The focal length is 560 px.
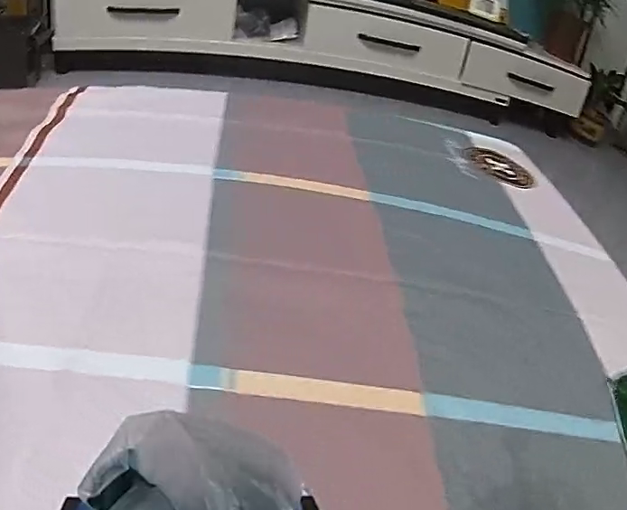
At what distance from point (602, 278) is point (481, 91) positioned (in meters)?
1.762

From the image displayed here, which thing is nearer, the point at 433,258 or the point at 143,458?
the point at 143,458

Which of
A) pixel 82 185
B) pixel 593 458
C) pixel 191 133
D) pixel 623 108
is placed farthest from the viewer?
pixel 623 108

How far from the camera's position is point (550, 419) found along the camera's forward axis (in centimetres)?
29.5

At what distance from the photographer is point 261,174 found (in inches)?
17.18

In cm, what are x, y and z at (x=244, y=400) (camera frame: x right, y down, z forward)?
(-3.2, 6.8, 25.4)

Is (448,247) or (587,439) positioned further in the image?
(448,247)

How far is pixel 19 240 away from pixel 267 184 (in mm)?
190

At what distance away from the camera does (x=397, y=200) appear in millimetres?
453

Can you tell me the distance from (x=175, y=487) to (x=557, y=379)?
0.971 feet

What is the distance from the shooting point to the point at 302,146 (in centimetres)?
49.5

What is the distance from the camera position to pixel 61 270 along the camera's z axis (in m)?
0.299

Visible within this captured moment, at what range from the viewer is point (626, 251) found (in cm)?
156.1

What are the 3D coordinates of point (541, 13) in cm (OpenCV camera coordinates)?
(104.0, -109.0, 214.5)

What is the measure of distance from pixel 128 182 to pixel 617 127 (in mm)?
2765

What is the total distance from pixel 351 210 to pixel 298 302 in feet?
0.406

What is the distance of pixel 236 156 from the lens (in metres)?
0.452

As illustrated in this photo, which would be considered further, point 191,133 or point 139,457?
point 191,133

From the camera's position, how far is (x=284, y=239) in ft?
1.211

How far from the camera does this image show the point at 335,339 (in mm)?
302

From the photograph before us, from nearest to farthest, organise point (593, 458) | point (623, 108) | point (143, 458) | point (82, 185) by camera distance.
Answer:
point (143, 458)
point (593, 458)
point (82, 185)
point (623, 108)

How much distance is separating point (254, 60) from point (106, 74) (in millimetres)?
503

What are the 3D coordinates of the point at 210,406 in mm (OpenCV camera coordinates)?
(-47, 70, 247)
